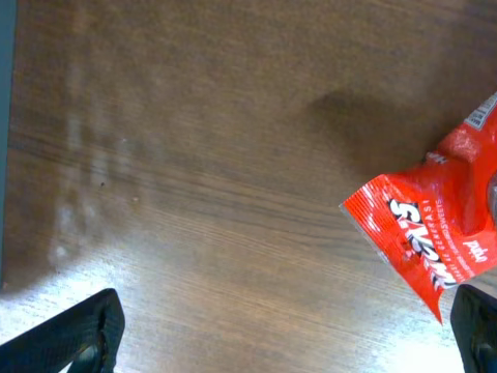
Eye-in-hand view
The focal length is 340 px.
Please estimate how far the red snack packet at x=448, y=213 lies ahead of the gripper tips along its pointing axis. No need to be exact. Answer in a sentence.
Counting only the direction the gripper points, the red snack packet at x=448, y=213 is ahead of the jaw tips by 9 cm.

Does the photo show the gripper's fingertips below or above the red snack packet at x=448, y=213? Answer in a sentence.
In the photo, the gripper's fingertips are below the red snack packet at x=448, y=213.

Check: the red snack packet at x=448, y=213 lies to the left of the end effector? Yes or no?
no

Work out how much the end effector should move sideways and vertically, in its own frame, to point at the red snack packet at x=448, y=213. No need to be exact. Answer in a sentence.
The alignment correction needed for the red snack packet at x=448, y=213 in the gripper's own frame is 9 cm right and 2 cm down.

